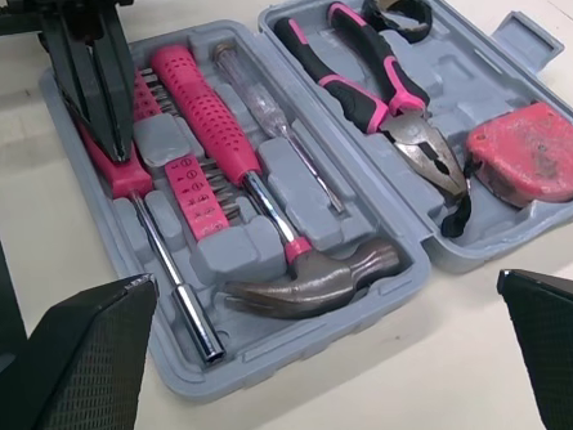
1. Estimate how far from the lens the spot at pixel (x=451, y=220) is.
[1] 39.3 cm [2] 65.2 cm [3] 23.6 cm [4] 14.2 cm
[3]
2. Estimate how far from the lens the spot at pixel (x=276, y=319) is.
[1] 5.2 cm [2] 10.3 cm [3] 20.6 cm
[3]
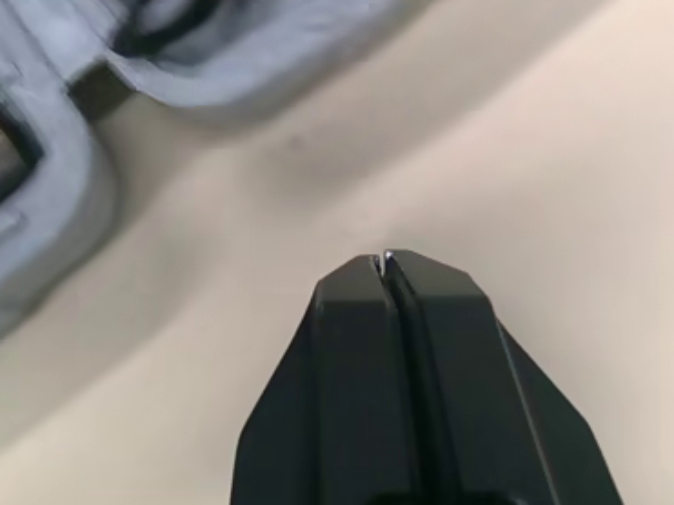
3. Estimate how far from the lens the spot at pixel (x=436, y=493) is.
[1] 4.1 cm [2] 6.3 cm
[2]
4. Estimate how far from the lens the spot at pixel (x=142, y=231) is.
[1] 11.8 cm [2] 20.1 cm
[1]
